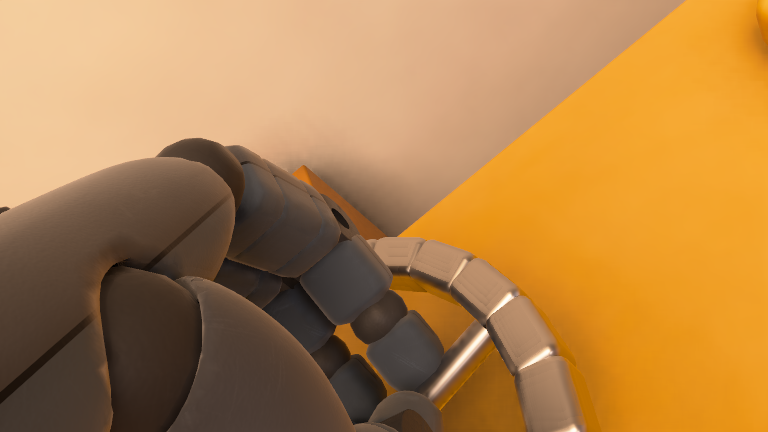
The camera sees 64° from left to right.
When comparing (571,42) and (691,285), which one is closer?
(691,285)

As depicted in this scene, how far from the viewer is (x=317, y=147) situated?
16.92 inches

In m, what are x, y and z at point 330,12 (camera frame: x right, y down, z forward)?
(-0.032, -0.124, 0.377)

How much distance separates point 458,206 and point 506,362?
0.106 meters

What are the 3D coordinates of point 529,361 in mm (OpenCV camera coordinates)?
(29, 29, 124)

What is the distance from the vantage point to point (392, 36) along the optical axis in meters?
0.398

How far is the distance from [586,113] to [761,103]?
2.11 inches

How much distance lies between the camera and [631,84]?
0.690 ft

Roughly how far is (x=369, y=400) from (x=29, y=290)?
103mm

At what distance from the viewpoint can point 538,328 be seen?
12.7 centimetres

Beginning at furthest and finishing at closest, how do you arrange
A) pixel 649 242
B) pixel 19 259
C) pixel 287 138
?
pixel 287 138
pixel 649 242
pixel 19 259

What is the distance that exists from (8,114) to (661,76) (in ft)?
1.120

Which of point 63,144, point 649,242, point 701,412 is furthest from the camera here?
point 63,144

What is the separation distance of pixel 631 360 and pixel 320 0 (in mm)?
287

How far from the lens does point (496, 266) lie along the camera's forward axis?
0.203 m

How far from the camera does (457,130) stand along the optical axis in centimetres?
45.7

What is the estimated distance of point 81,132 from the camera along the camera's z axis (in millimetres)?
374

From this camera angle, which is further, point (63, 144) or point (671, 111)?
point (63, 144)

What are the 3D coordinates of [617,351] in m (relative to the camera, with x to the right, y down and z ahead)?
(0.062, 0.036, 0.164)

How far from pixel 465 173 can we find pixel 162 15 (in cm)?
24.5

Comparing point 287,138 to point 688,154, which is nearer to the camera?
point 688,154

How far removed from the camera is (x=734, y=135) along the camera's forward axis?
6.98 inches

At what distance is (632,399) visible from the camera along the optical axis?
155mm
